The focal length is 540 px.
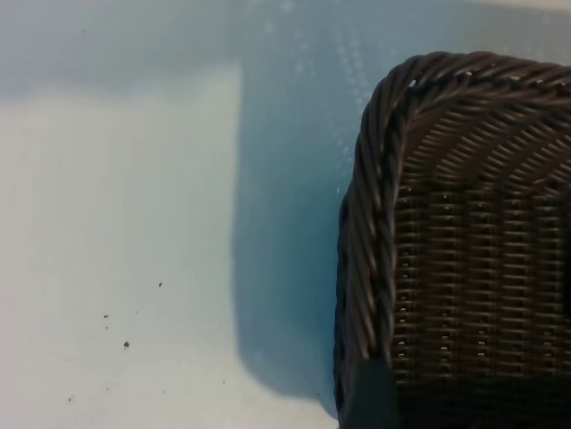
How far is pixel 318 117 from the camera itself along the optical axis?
0.965 feet

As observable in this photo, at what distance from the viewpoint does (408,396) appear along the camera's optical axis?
0.296 m

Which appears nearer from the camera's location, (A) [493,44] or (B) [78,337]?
(B) [78,337]

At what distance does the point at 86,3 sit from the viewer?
263mm

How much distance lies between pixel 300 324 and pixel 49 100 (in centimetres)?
16.5

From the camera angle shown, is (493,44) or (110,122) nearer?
(110,122)

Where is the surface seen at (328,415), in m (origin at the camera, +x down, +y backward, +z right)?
(0.108, -0.291, 0.023)

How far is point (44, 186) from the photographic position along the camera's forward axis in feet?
0.835

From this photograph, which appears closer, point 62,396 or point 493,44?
point 62,396

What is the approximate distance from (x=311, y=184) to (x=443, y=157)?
0.071 meters

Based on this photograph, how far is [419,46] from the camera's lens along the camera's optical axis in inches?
12.15

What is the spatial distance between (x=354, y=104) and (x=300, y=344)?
0.134 m

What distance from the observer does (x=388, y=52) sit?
0.305 m

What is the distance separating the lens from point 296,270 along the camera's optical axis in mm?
288

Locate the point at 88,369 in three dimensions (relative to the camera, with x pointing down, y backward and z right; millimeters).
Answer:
(72, -257, -92)

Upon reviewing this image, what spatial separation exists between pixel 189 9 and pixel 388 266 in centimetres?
16.8

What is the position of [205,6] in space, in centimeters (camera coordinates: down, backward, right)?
(-10.6, -27.9, -4.1)

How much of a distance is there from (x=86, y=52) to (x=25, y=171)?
2.47 inches

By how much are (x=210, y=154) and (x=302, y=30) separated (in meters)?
0.085

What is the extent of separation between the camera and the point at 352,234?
0.681 ft

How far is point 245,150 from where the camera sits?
0.926ft
